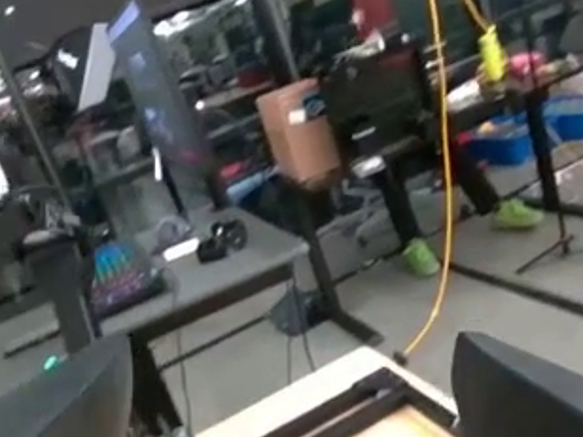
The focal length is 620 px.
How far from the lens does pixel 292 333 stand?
3129mm

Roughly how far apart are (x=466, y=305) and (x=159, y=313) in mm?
2079

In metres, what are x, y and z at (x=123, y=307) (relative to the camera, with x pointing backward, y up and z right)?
(-1.150, -0.170, -0.321)

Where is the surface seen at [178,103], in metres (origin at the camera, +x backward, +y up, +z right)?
(-1.126, 0.210, -0.207)

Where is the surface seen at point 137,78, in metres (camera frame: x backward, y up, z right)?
(-1.334, 0.303, -0.337)

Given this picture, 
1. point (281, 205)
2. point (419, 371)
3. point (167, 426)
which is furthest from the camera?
point (281, 205)

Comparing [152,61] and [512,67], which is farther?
[512,67]

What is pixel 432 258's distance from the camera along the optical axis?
328.4cm

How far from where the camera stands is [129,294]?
3.803 feet

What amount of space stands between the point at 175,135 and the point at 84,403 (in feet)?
3.899

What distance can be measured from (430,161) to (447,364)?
95.5 centimetres

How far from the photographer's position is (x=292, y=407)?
937mm

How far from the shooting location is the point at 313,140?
2.728m

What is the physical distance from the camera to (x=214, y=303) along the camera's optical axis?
1.156m

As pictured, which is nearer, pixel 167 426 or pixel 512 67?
pixel 167 426

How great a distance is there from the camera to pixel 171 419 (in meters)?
1.075

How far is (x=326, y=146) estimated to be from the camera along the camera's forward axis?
274.9 centimetres

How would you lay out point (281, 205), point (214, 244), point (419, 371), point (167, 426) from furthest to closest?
point (281, 205) → point (419, 371) → point (214, 244) → point (167, 426)

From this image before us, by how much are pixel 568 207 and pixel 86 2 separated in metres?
2.972

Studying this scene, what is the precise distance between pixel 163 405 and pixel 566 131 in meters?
4.231

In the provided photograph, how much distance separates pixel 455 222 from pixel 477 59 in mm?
987

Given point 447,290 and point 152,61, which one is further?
point 447,290

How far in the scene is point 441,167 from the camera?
2951 millimetres
